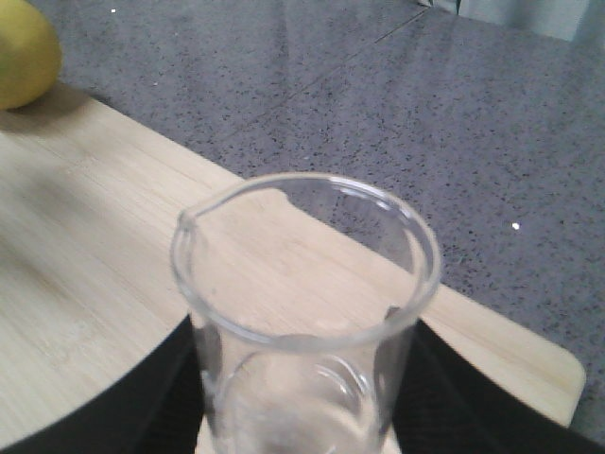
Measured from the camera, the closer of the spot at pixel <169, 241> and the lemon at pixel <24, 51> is the spot at pixel <169, 241>.
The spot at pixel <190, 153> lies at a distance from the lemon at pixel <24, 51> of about 10.4 cm.
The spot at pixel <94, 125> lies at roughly 27.3 cm from the camera.
